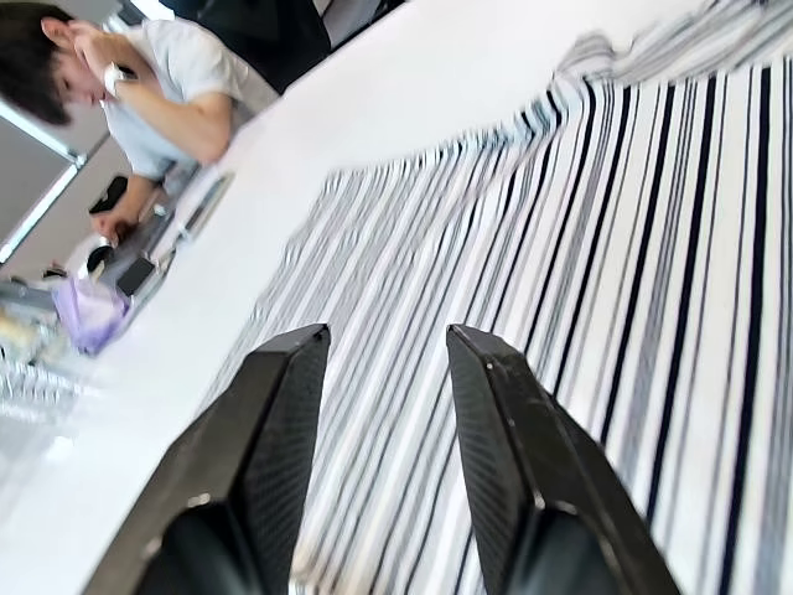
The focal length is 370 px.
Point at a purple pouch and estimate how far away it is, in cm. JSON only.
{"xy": [92, 310], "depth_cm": 58.1}
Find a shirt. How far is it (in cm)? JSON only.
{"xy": [188, 58], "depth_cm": 84.0}
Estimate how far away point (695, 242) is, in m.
0.157
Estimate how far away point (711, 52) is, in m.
0.203
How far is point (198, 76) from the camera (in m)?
0.842
